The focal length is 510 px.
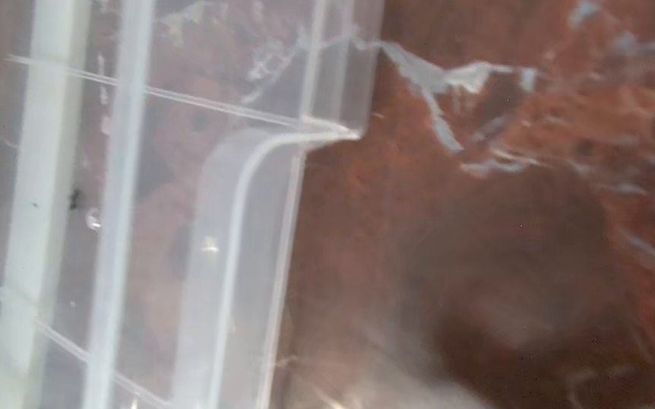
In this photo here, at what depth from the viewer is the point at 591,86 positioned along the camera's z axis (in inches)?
3.60

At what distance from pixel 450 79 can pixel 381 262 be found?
0.140 feet

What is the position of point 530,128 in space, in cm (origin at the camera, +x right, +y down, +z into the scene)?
(4.1, -1.4, 9.9)

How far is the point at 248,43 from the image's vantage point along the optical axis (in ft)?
0.47

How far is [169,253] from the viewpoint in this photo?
16.6 centimetres

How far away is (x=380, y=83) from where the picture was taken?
11.8cm

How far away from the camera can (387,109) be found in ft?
0.39

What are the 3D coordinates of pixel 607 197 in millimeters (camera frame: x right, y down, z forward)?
(53, -1, 91)

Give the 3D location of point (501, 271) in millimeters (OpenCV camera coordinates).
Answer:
(36, 13, 105)

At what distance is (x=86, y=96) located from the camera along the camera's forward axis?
0.19 metres

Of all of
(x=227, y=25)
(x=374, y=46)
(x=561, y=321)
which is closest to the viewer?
(x=561, y=321)

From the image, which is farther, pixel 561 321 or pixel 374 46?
pixel 374 46

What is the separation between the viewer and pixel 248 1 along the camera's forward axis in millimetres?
141

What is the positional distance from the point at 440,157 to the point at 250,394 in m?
0.08

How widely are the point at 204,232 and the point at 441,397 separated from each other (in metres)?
0.08

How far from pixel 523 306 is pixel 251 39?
95mm

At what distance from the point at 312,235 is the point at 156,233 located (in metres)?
0.06

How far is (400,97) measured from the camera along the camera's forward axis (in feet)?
0.38

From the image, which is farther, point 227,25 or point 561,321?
point 227,25

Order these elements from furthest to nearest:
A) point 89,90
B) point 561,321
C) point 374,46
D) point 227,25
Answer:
1. point 89,90
2. point 227,25
3. point 374,46
4. point 561,321

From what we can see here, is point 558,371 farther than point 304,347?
No

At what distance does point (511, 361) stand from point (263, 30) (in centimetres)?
9.8

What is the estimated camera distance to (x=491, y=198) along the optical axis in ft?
0.34
